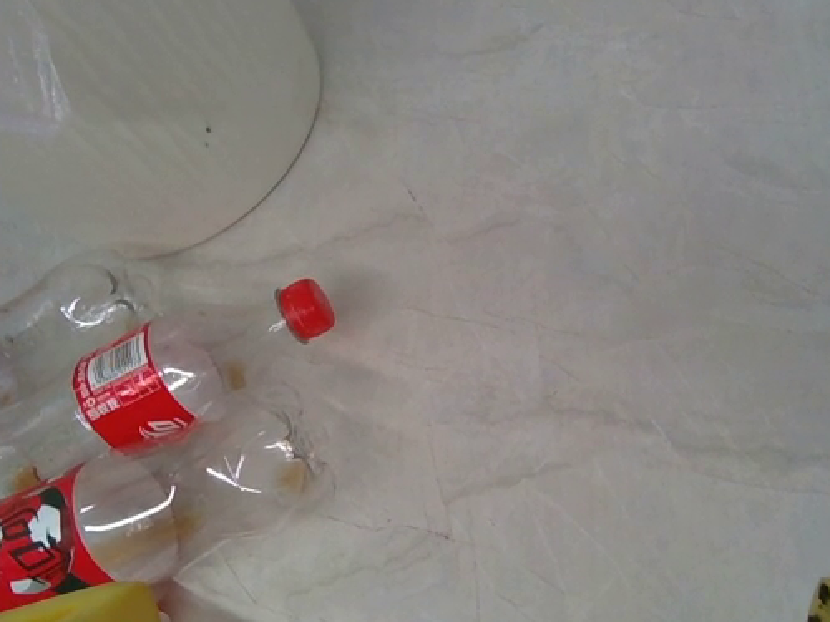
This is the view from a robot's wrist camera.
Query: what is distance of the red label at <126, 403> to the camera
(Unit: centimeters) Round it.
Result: 32 centimeters.
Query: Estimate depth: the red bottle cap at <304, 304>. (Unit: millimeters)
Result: 331 millimeters.
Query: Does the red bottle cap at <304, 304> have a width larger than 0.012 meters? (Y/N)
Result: Y.
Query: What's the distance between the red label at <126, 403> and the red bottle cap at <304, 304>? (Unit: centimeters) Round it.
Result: 10 centimeters.
